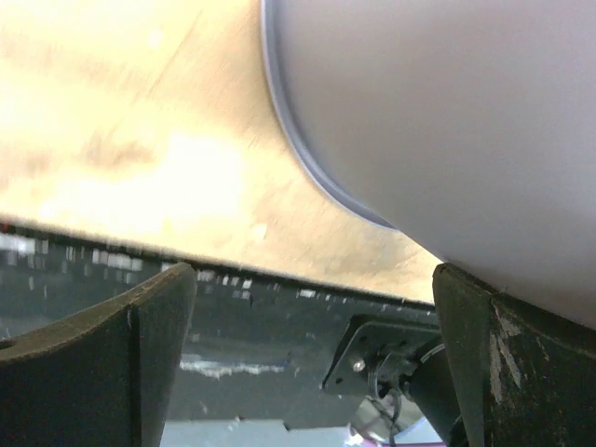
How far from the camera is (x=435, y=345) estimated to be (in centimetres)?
31.8

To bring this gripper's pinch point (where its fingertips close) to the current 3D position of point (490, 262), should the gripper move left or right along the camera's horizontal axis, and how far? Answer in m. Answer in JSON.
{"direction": "right", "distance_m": 0.045}

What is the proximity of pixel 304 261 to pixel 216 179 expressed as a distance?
0.079 metres

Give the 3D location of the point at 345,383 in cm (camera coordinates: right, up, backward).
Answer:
(3.7, -12.5, -31.3)

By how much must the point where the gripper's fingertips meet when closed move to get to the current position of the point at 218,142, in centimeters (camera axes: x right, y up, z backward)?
(-4.5, 5.7, -5.1)

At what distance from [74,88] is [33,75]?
0.046 feet

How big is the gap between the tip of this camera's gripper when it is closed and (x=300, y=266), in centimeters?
10.5

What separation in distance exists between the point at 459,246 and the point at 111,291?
17.6cm

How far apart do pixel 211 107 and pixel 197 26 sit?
0.034 meters

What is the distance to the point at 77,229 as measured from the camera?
19.6 cm

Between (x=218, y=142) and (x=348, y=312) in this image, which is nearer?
(x=218, y=142)

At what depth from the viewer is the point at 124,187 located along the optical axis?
0.195 metres

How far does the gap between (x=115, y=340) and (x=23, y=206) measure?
0.414 feet

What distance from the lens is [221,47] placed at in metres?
0.181

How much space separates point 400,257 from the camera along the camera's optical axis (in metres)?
0.281

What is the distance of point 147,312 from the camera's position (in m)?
0.109

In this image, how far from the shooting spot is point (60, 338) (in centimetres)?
8.2

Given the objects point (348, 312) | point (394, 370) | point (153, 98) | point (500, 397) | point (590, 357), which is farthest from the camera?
point (394, 370)

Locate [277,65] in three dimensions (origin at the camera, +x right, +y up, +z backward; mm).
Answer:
(-9, 72, -185)

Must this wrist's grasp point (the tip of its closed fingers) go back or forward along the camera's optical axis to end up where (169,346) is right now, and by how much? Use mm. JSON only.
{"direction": "back", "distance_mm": 24}

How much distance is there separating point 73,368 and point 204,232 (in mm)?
145

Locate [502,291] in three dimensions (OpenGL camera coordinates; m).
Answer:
(0.055, -0.018, -0.104)

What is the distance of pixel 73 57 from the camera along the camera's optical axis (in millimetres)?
165

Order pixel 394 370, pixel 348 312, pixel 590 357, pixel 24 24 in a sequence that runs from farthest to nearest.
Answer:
1. pixel 394 370
2. pixel 348 312
3. pixel 24 24
4. pixel 590 357

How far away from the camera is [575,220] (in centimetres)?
8.1

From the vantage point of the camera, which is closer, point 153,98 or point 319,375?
point 153,98

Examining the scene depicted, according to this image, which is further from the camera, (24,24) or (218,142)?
(218,142)
